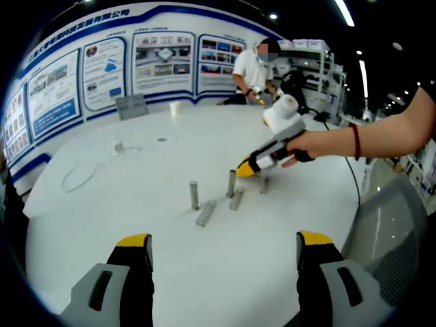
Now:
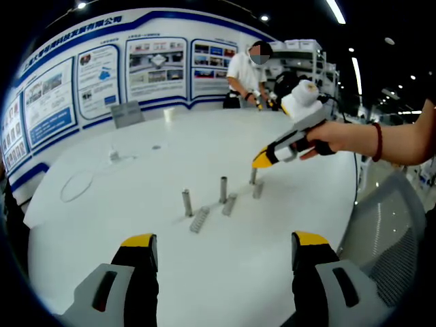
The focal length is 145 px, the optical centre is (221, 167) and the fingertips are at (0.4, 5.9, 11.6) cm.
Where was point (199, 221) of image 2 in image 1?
[206, 215]
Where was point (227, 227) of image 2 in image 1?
[234, 221]
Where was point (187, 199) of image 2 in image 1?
[195, 191]
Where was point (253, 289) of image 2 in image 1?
[257, 286]
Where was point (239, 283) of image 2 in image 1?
[244, 280]
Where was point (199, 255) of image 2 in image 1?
[205, 250]
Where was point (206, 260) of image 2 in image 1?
[212, 255]
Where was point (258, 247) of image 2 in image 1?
[264, 244]
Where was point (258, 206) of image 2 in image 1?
[265, 201]
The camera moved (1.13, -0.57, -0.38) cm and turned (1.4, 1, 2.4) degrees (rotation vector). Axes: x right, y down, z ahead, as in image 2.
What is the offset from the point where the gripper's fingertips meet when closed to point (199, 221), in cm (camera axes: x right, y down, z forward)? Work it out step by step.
Same point in image 1: (206, 215)
Lens distortion: small
Corrected for the turn = (206, 215) rotated by (-1.4, -1, -2.4) degrees = (205, 220)
Parallax in x = 205 - 199 = 6 px, too small to triangulate
Estimated depth ~ 23.7 cm
Right of the camera ~ -3.9 cm
Down from the camera ~ 9.5 cm
From the fingertips = (right, down, depth) - fingertips = (-3.9, 9.5, 23.7) - (0.4, 5.9, 11.6) = (-4.3, 3.6, 12.1) cm
Is that point where the fingertips would close? no
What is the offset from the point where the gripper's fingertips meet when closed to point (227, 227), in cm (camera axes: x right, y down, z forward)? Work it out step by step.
Same point in image 1: (234, 221)
Lens distortion: small
Corrected for the turn = (234, 221) rotated by (-1.4, -1, -2.4) degrees = (234, 224)
Parallax in x = 234 - 227 = 7 px, too small to triangulate
Estimated depth ~ 23.3 cm
Right of the camera ~ 1.0 cm
Down from the camera ~ 10.3 cm
From the fingertips = (right, down, depth) - fingertips = (1.0, 10.3, 23.3) - (0.4, 5.9, 11.6) = (0.6, 4.4, 11.7) cm
Is that point where the fingertips would close? no
